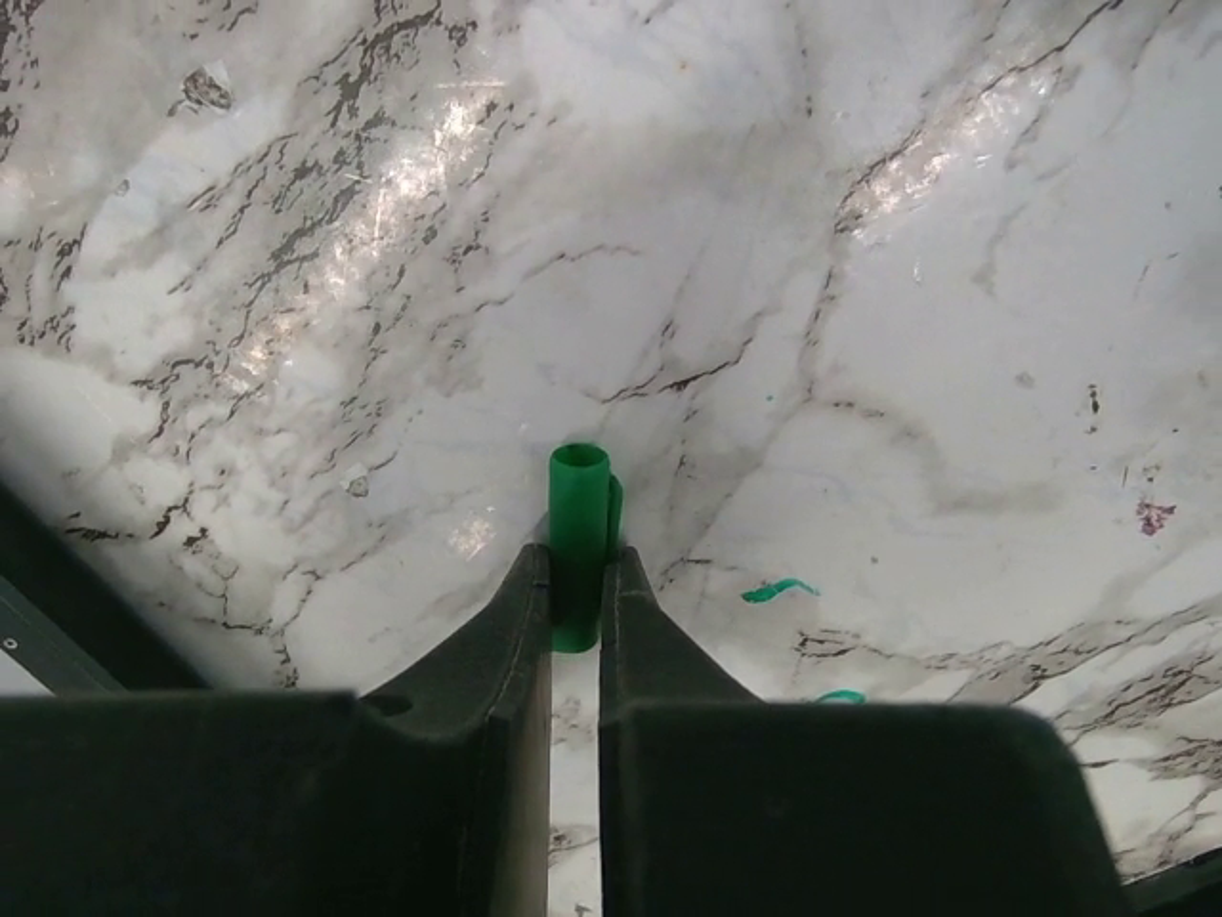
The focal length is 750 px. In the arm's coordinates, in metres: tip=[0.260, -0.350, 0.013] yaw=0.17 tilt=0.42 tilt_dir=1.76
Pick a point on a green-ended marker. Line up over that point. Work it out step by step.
Green-ended marker: pixel (583, 488)
Going straight down, the gripper lands at: (584, 553)
Error right in the image ≈ 0.000 m
Error up in the image ≈ 0.018 m
Image right, in the arm's axes = (cos(yaw), sin(yaw)) = (cos(0.17), sin(0.17)) = (0.986, 0.169)
Image up, in the arm's axes = (-sin(yaw), cos(yaw)) = (-0.169, 0.986)
Move = error right × image right + error up × image up = 0.000 × (0.986, 0.169) + 0.018 × (-0.169, 0.986) = (-0.003, 0.018) m
New position = tip + move = (0.260, -0.350) + (-0.003, 0.018) = (0.257, -0.332) m
Length of the move = √((-0.003)² + 0.018²) = 0.018 m
Already lined up (within 0.02 m)? 0.018 < 0.02, so yes
